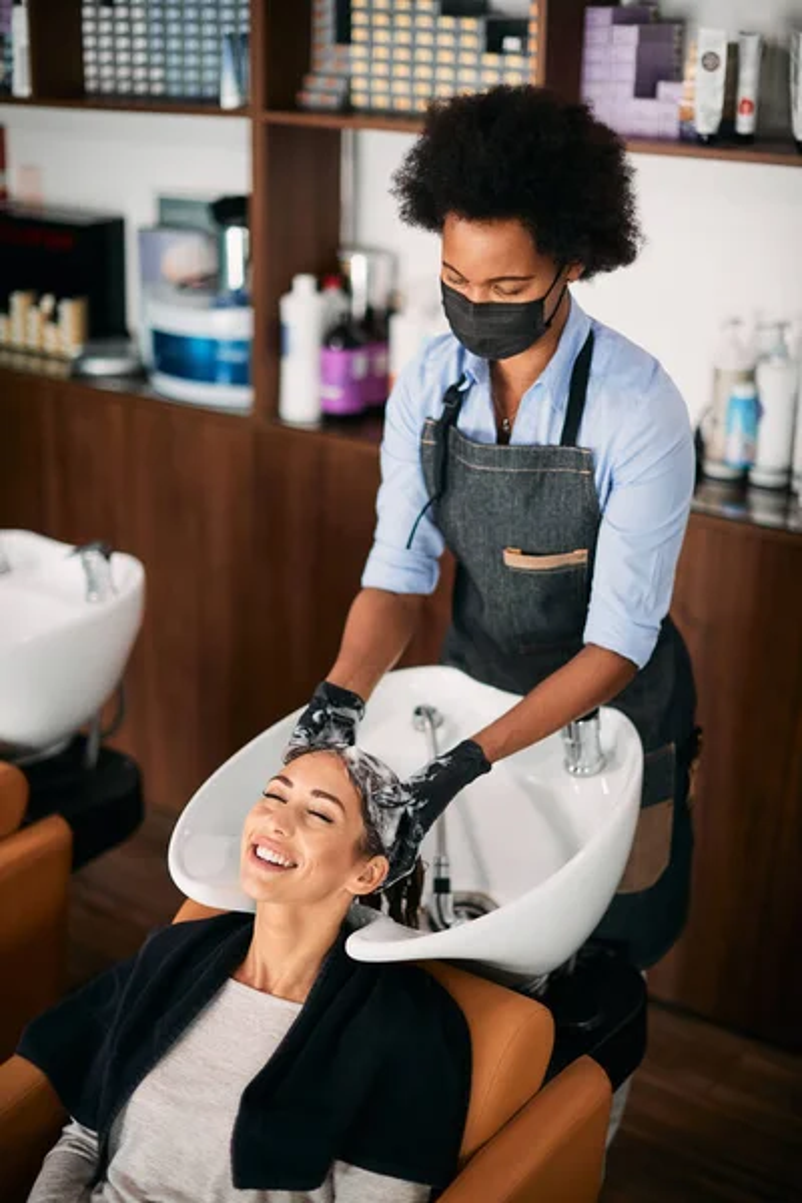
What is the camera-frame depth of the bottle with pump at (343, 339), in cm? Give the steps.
Opposite edges: (342, 274), (341, 420)
Physical size parallel to the image plane ≈ 26.6 cm
Size in the image = √((342 − 341)² + (420 − 274)²) = 146 px
Focal length ≈ 1510 px
Depth = focal length × physical size / size in the image = 1510 × 26.6 / 146 = 275.1 cm
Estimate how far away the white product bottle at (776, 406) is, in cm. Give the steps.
Opposite edges: (779, 321), (770, 490)
Physical size parallel to the image plane ≈ 26.2 cm
Size in the image = √((779 − 770)² + (490 − 321)²) = 169 px
Depth = focal length × physical size / size in the image = 1510 × 26.2 / 169 = 234.1 cm
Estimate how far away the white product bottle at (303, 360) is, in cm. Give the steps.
Opposite edges: (302, 274), (300, 427)
Physical size parallel to the image plane ≈ 27.6 cm
Size in the image = √((302 − 300)² + (427 − 274)²) = 153 px
Depth = focal length × physical size / size in the image = 1510 × 27.6 / 153 = 272.4 cm
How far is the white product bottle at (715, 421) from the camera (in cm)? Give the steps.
Opposite edges: (738, 317), (716, 479)
Physical size parallel to the image plane ≈ 26.2 cm
Size in the image = √((738 − 716)² + (479 − 317)²) = 163 px
Depth = focal length × physical size / size in the image = 1510 × 26.2 / 163 = 242.7 cm
